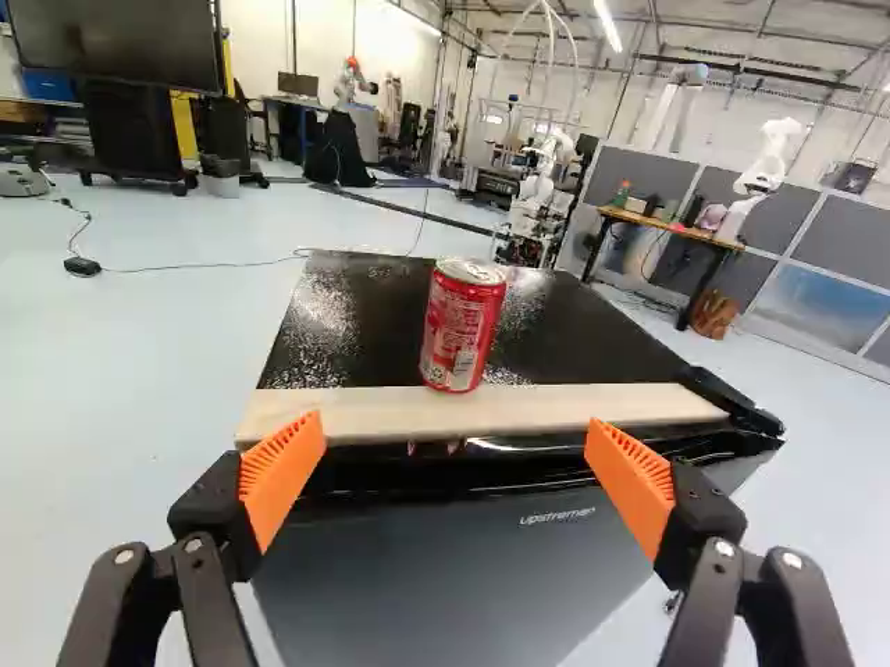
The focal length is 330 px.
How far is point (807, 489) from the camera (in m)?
1.43
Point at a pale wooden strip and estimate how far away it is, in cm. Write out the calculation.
Location: (572, 406)
Edges: (241, 419), (713, 404)
Apparent size = sqrt((713 - 241)^2 + (419 - 404)^2) = 472 px
Actual size: about 42.7 cm
Distance from the camera = focal length * actual size / apparent size = 330 * 42.7 / 472 = 29.9 cm
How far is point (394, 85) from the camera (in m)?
6.87
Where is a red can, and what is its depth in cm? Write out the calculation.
Location: (463, 328)
Edges: (424, 317), (494, 335)
Apparent size = sqrt((494 - 424)^2 + (335 - 317)^2) = 72 px
Actual size: about 5.6 cm
Distance from the camera = focal length * actual size / apparent size = 330 * 5.6 / 72 = 25.7 cm
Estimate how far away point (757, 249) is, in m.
2.81
